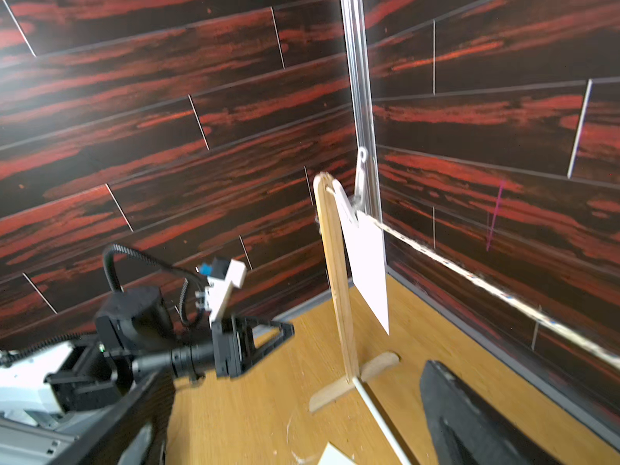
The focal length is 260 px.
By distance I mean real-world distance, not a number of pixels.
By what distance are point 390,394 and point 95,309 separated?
0.735 metres

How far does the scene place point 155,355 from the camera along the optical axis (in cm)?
31.2

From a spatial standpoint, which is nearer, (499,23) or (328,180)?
(328,180)

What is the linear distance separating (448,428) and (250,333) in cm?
29.4

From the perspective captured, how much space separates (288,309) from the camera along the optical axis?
89.3 cm

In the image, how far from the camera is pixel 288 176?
727 millimetres

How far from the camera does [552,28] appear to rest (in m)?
0.342

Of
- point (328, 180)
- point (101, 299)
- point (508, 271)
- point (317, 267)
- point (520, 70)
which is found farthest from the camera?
point (317, 267)

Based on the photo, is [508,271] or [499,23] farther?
[508,271]

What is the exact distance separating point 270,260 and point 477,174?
1.816ft

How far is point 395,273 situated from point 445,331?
254mm

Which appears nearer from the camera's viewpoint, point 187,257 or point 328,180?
point 328,180

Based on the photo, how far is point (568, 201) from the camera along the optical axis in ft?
1.295

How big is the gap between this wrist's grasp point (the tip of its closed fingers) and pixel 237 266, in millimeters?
300

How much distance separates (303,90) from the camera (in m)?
0.664

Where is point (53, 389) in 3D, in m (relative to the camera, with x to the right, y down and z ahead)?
(-0.307, 0.174, 0.290)

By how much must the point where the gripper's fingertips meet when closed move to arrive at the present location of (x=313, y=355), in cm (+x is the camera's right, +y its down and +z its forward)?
(1.3, 24.6, 57.9)

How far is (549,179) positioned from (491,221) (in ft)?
0.398

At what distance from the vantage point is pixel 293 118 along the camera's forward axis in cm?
67.8

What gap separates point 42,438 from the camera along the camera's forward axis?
0.334m

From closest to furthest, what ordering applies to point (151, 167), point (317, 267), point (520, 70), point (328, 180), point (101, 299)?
1. point (328, 180)
2. point (520, 70)
3. point (151, 167)
4. point (101, 299)
5. point (317, 267)

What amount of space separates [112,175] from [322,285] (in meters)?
0.679

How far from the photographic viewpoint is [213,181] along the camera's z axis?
2.118 ft

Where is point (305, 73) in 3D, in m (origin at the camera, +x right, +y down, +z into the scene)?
(-0.012, -0.374, 0.653)

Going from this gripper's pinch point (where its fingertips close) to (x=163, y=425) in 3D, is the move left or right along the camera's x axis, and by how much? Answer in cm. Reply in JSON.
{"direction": "left", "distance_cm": 4.7}

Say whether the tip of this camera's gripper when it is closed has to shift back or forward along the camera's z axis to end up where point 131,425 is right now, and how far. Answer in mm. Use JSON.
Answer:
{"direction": "back", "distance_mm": 17}

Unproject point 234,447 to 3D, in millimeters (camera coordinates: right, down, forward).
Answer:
(-157, 413, 529)
